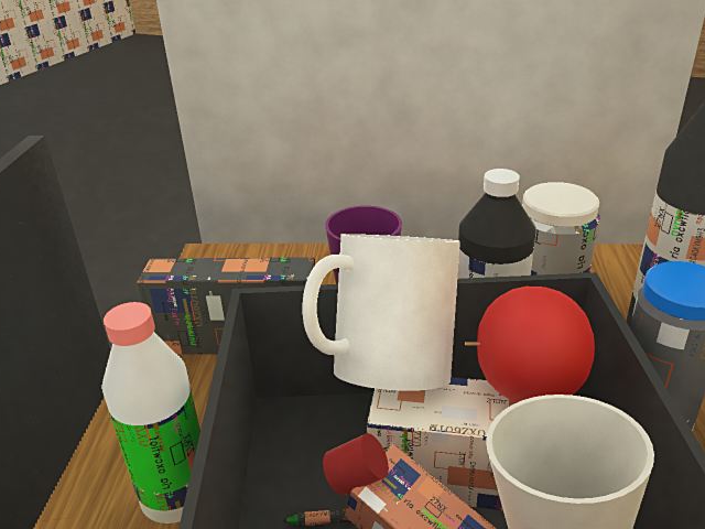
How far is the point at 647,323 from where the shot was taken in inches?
19.53

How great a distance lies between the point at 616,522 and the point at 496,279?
0.812 ft

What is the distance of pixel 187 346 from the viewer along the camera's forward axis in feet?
2.17

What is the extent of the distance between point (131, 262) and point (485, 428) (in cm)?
177.0

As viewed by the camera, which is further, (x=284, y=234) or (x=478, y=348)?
(x=284, y=234)

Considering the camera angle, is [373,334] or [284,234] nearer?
[373,334]

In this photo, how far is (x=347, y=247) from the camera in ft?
1.57

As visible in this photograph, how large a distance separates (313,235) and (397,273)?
0.49 metres

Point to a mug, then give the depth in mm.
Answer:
(389, 311), 459 mm

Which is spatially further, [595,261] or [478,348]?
[595,261]

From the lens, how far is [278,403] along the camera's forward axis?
59.9 cm

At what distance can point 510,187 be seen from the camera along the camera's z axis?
0.58 metres

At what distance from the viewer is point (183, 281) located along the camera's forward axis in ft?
2.02

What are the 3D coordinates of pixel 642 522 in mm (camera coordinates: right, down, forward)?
(201, 179, 463)

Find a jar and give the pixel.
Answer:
(683, 327)

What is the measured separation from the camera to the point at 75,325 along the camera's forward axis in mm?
873

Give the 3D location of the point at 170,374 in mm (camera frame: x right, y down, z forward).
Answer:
(-123, 74, 446)

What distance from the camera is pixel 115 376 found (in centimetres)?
43.6

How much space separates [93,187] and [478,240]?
2.23 m
